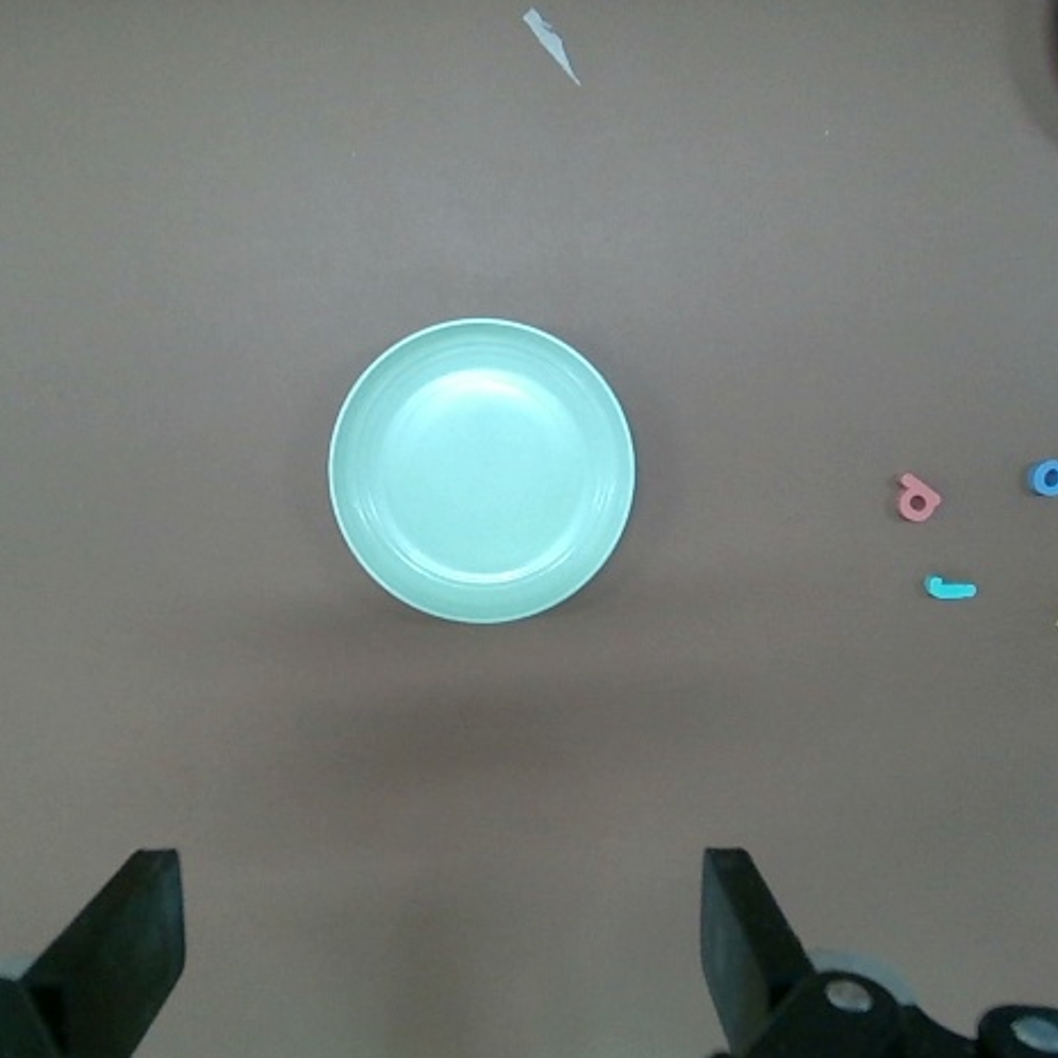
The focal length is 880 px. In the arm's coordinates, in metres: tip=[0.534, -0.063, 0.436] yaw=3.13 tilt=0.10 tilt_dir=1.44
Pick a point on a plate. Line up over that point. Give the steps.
Plate: at (481, 467)
Where the gripper would land: (493, 507)
Offset right in the image ≈ -0.007 m
Offset up in the image ≈ 0.027 m
Image right, in the arm's axes = (cos(yaw), sin(yaw)) = (cos(3.13), sin(3.13)) = (-1.000, 0.012)
Image up, in the arm's axes = (-sin(yaw), cos(yaw)) = (-0.012, -1.000)
Move = offset right × image right + offset up × image up = -0.007 × (-1.000, 0.012) + 0.027 × (-0.012, -1.000) = (0.007, -0.027) m
Goal = tip + move = (0.534, -0.063) + (0.007, -0.027) = (0.541, -0.090) m
Length of the move = √(0.007² + (-0.027)²) = 0.028 m
Already lined up (within 0.02 m)? 0.028 ≥ 0.02, so no
